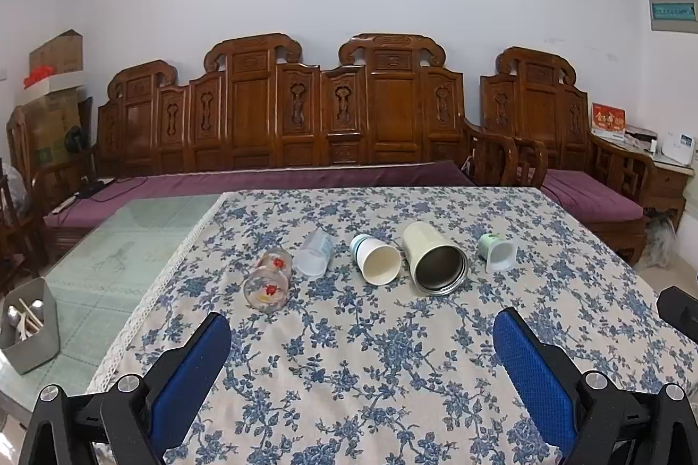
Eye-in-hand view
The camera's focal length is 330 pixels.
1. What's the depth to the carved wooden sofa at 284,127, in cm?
151.3cm
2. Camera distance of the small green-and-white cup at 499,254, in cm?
55.9cm
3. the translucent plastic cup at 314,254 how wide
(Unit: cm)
5.6cm
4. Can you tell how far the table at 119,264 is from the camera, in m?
0.573m
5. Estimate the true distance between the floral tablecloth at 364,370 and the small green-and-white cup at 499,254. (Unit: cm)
32.9cm
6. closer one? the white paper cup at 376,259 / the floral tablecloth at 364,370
the floral tablecloth
